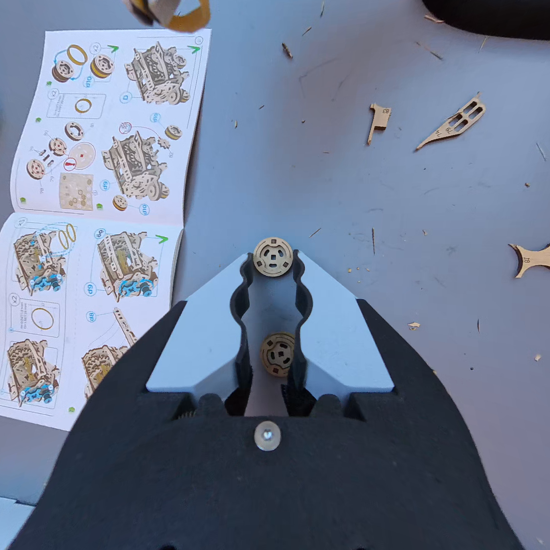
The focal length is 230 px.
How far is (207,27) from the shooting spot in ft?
0.572

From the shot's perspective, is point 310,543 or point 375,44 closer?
point 310,543

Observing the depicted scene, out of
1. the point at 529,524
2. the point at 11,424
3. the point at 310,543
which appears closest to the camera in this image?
the point at 310,543

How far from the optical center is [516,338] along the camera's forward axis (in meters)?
0.137

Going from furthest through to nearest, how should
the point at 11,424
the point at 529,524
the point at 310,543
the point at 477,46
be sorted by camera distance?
the point at 11,424
the point at 477,46
the point at 529,524
the point at 310,543

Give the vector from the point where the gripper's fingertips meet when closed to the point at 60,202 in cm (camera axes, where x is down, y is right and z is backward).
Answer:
(-4.1, -16.3, -2.3)

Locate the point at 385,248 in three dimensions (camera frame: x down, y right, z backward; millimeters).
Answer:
(-17, 72, -150)

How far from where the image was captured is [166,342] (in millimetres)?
77

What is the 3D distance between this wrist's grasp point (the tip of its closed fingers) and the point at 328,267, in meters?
0.037

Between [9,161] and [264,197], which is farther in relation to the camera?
[9,161]

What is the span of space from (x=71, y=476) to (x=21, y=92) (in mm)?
291

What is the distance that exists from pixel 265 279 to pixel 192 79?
15.9 centimetres

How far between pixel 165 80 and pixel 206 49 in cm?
3.8

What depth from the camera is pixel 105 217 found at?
0.173 meters

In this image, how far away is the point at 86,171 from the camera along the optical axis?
0.567 ft

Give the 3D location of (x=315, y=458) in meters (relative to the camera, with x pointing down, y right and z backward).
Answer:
(0.037, 0.008, -0.047)

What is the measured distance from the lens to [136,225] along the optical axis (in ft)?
0.553

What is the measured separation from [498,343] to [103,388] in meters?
0.196

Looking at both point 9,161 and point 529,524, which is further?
point 9,161

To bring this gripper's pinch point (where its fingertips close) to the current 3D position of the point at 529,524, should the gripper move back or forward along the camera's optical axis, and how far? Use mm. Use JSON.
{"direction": "back", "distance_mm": 23}

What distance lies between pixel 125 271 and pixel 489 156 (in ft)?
0.829

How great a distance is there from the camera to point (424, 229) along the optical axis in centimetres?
14.7

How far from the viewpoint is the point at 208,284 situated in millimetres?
103

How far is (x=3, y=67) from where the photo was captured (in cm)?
19.4

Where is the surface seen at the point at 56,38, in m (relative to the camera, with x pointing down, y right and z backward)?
(-0.193, -0.179, -0.189)

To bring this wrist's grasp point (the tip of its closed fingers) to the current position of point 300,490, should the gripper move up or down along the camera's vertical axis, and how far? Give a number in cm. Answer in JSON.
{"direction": "down", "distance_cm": 5.4}

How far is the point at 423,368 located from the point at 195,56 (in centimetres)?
24.2
